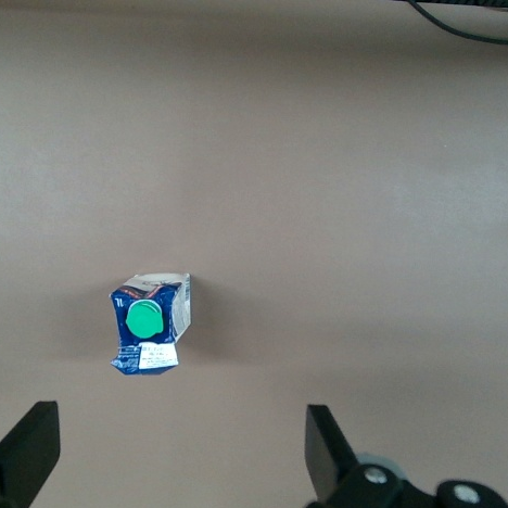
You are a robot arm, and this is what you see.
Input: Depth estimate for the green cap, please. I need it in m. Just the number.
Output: 0.374
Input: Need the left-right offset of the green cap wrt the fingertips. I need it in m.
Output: 0.049 to the left
